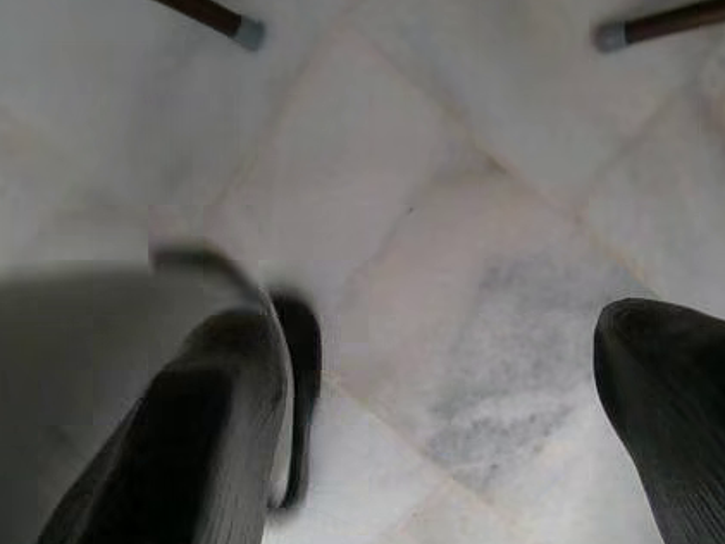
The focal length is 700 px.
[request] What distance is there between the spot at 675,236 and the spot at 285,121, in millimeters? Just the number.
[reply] 376
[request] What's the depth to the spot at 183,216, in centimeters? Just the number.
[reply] 64
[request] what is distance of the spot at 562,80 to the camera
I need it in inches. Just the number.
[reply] 25
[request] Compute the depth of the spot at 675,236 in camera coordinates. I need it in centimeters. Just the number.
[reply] 64
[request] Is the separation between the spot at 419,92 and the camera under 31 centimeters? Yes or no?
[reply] no
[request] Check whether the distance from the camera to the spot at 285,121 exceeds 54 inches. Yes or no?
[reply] no
